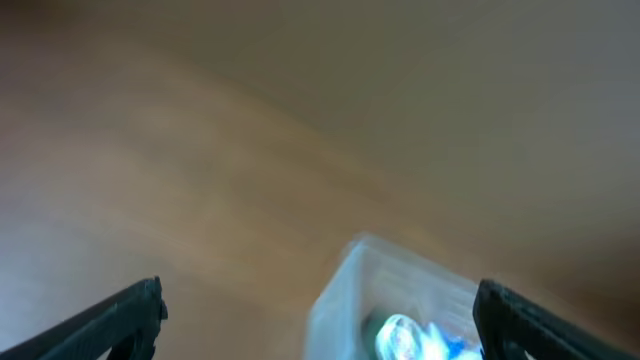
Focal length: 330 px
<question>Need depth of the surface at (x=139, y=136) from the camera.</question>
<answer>around 39.4 centimeters</answer>
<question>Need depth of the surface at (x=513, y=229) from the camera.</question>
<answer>around 60.5 centimeters</answer>
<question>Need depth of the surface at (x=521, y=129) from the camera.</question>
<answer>around 50.4 centimeters</answer>
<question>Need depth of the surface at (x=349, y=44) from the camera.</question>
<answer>around 49.6 centimeters</answer>
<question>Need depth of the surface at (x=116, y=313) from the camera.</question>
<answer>around 7.5 centimeters</answer>
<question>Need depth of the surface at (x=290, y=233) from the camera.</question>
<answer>around 39.5 centimeters</answer>
